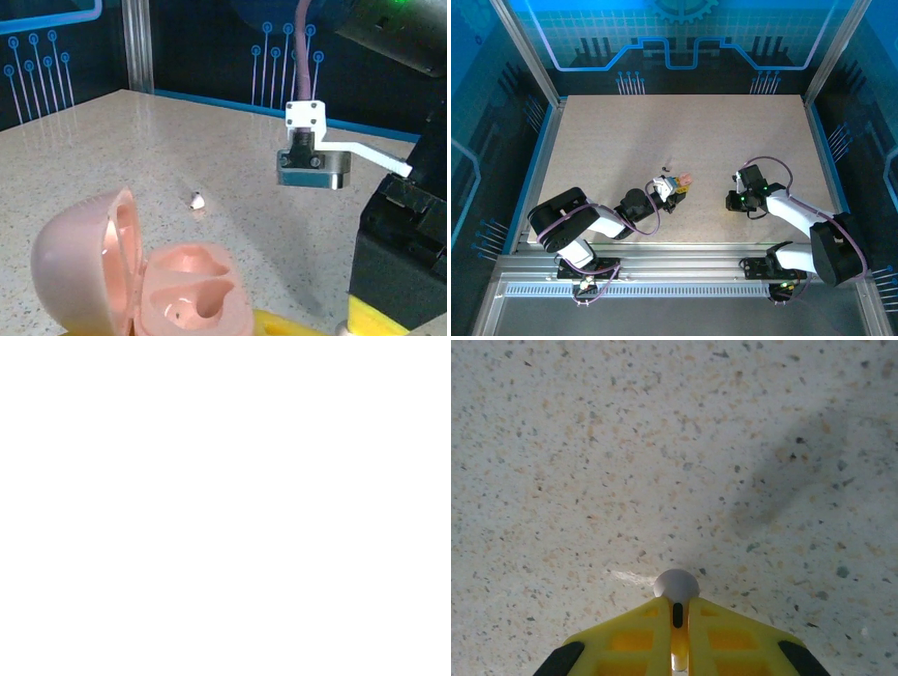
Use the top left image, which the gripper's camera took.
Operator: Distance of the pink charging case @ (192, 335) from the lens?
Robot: roughly 2.3 inches
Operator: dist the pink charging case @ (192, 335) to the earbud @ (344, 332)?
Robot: roughly 8.9 inches
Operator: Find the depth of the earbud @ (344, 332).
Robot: roughly 10.1 inches
